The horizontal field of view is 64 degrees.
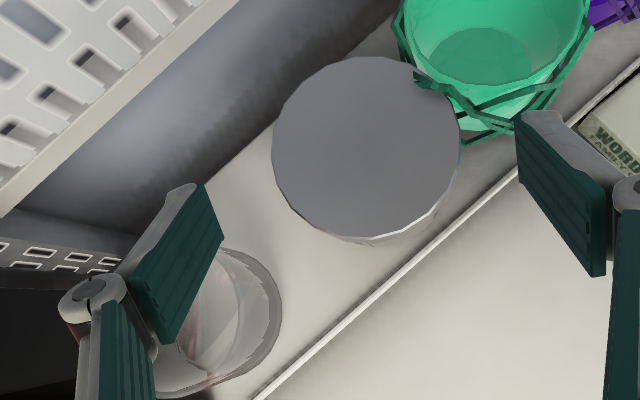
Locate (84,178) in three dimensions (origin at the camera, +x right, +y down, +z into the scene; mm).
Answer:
(-133, -12, 292)

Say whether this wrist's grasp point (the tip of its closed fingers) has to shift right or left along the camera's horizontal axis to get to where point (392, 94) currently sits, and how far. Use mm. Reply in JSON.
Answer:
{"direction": "right", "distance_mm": 22}

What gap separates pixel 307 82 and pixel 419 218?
0.09 metres

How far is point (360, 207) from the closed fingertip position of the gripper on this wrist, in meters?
0.07

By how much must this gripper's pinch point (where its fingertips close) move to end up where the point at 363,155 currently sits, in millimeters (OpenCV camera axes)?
(8, -20, 72)

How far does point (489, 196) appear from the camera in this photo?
11.44 inches

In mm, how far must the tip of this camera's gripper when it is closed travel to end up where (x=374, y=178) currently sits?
71

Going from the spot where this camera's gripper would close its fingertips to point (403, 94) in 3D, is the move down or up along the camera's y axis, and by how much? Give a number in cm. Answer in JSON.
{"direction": "up", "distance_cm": 4.9}

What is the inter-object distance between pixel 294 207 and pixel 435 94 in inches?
3.36

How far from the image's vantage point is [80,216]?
317 millimetres

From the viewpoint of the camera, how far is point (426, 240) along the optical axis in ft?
0.98

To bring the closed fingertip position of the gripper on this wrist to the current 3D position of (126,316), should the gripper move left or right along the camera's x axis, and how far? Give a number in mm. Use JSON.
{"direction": "left", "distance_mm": 63}

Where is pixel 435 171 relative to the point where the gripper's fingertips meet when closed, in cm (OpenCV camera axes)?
(4.0, -1.2, 6.4)

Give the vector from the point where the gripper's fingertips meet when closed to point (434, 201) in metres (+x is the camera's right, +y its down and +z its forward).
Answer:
(0.039, 0.002, 0.061)

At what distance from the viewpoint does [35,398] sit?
22.3cm

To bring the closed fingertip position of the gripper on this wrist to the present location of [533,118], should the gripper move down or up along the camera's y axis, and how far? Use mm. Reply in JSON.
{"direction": "up", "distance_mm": 24}

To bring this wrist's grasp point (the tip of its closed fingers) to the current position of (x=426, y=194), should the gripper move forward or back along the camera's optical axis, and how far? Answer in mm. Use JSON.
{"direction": "forward", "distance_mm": 62}

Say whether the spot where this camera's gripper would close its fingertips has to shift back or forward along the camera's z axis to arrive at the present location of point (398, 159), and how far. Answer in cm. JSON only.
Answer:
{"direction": "forward", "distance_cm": 6.8}

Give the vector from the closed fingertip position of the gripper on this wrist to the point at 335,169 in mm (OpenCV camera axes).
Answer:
(-5, -13, 74)

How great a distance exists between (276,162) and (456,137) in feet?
0.28
